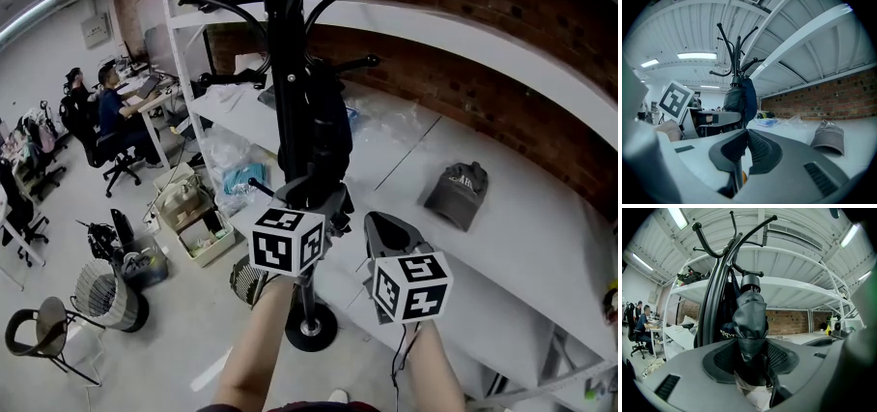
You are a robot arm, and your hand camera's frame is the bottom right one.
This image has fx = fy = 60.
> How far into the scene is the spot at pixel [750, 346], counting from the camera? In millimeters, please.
About 87 millimeters from the camera.
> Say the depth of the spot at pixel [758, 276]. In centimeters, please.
Its depth is about 20 centimeters.
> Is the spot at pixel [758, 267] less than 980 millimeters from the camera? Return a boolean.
true
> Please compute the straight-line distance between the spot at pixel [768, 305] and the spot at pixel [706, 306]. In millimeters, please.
~788 millimeters
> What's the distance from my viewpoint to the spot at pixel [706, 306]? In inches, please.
It's 4 inches away.
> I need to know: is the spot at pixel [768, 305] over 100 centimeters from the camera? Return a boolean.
false
